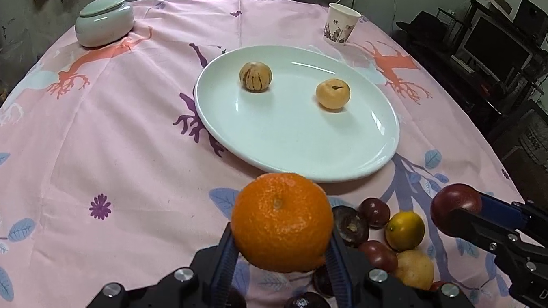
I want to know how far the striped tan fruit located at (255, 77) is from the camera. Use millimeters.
301 mm
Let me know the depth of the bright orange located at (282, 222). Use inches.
3.7 in
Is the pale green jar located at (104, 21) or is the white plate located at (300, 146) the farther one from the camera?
the pale green jar
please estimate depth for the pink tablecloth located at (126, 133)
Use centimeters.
24.6 cm
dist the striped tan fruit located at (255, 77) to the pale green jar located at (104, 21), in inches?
14.0 in
